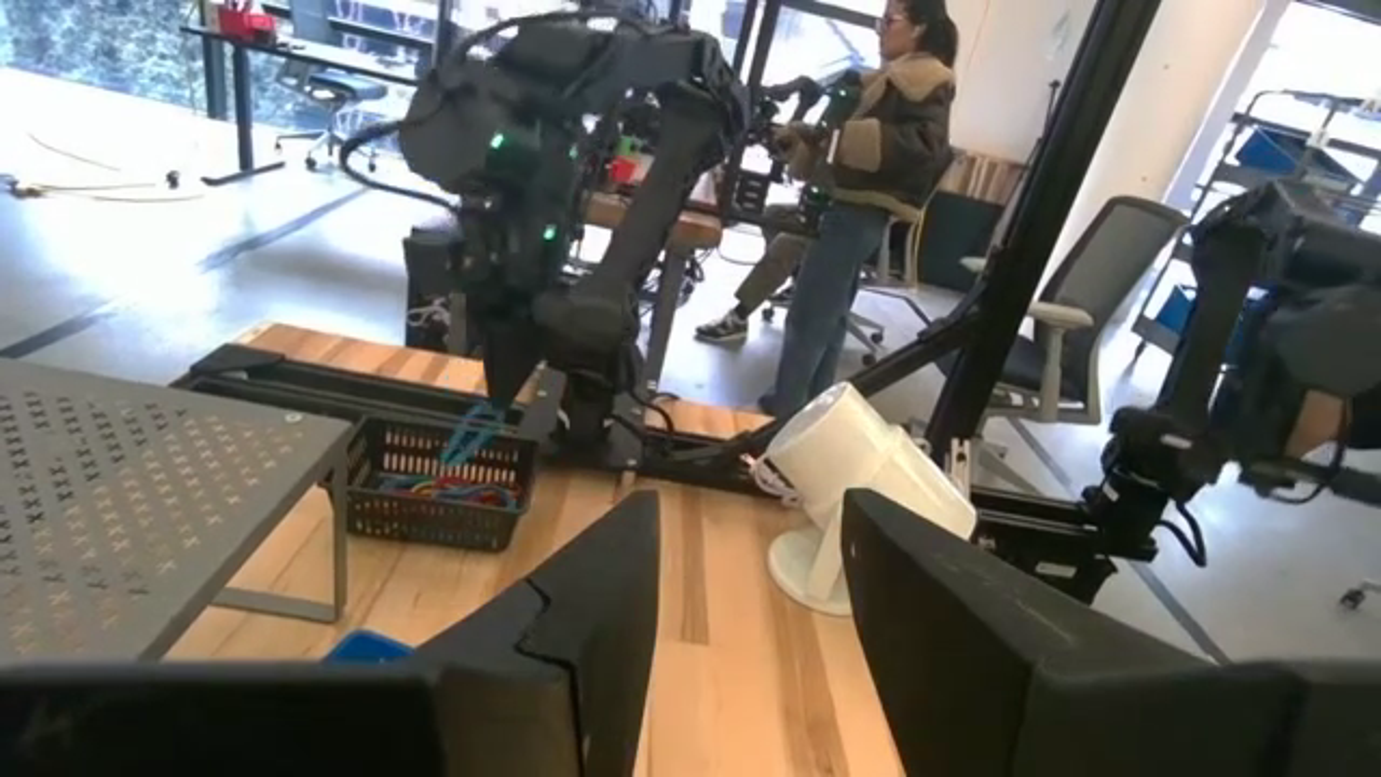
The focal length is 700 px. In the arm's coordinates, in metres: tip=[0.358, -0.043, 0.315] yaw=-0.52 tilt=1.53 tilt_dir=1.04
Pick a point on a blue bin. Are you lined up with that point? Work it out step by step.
Blue bin: at (361, 644)
Where the gripper would land if lowered vertically: below the image
Gap right in the image ≈ -0.148 m
Gap up in the image ≈ 0.215 m
Image right, in the arm's axes = (cos(yaw), sin(yaw)) = (cos(-0.52), sin(-0.52)) = (0.868, -0.497)
Image up, in the arm's axes = (-sin(yaw), cos(yaw)) = (0.497, 0.868)
Move = gap right · image right + gap up · image up = -0.148 · (0.868, -0.497) + 0.215 · (0.497, 0.868) = (-0.022, 0.260) m
New position = tip + move = (0.358, -0.043) + (-0.022, 0.260) = (0.336, 0.217) m
Distance to move = √((-0.022)² + 0.260²) = 0.261 m
Lined up (within 0.02 m)? 0.261 ≥ 0.02, so no
